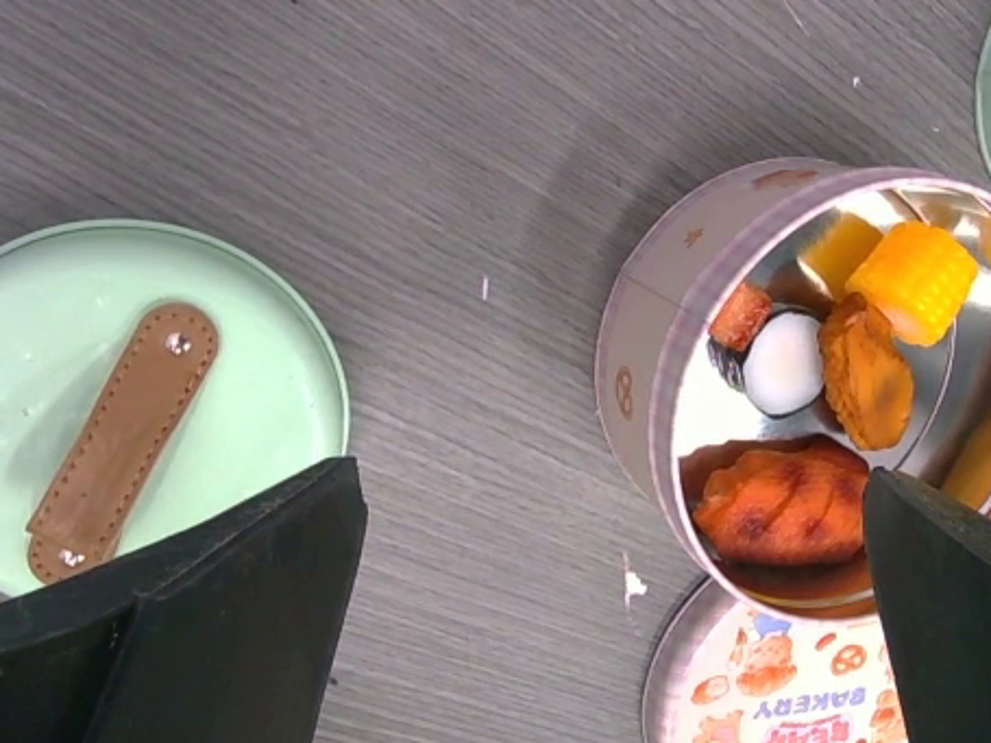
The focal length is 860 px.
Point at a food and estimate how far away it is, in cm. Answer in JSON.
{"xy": [785, 508], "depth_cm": 27.6}
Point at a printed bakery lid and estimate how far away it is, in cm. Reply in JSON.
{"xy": [769, 715], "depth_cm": 32.7}
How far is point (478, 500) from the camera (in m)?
0.276
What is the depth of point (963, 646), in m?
0.105
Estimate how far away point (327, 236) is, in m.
0.237
